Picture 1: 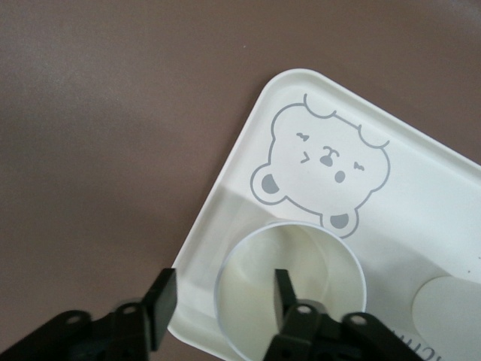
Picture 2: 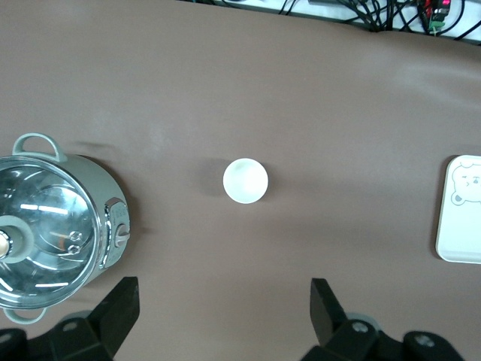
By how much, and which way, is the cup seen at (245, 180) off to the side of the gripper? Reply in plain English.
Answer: 1.4 cm to the right or so.
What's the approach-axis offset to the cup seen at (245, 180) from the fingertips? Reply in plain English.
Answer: 35.6 cm from the fingertips.
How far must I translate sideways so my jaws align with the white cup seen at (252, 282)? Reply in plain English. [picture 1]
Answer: Close to 1.7 cm to the right.
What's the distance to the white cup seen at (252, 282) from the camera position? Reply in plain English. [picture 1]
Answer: It's 21.7 cm away.
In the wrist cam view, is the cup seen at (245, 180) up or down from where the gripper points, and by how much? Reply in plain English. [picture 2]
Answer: Target offset 3.6 cm up.
